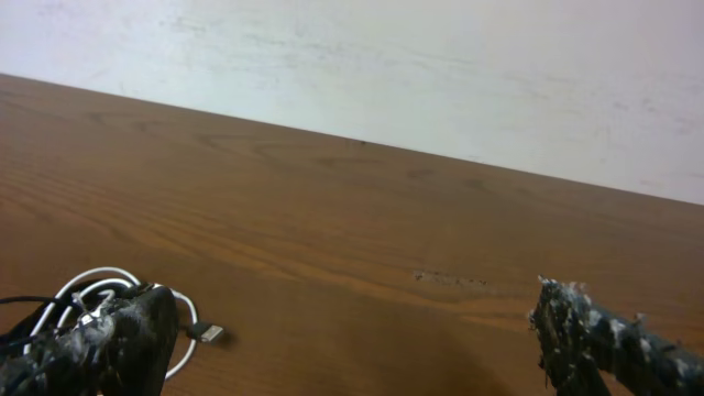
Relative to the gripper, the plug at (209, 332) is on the left.
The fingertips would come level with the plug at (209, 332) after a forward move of 12.2 centimeters.
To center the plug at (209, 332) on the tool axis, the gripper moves 10.3 centimeters left and 12.7 centimeters down.
